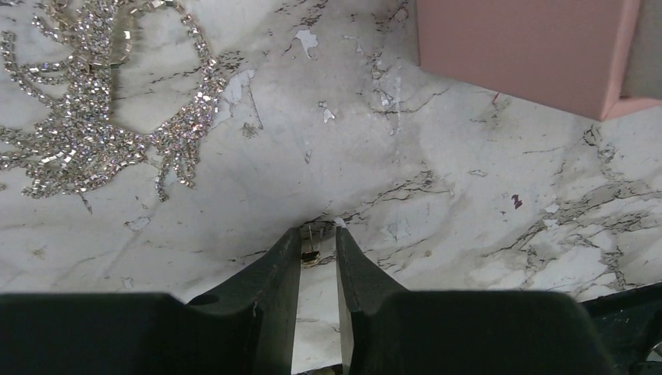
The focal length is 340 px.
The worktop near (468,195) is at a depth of 165 millimetres.
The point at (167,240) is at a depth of 139 millimetres.
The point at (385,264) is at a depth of 173 millimetres.
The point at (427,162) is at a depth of 151 millimetres.
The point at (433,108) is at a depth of 140 millimetres.
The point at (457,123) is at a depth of 146 millimetres.
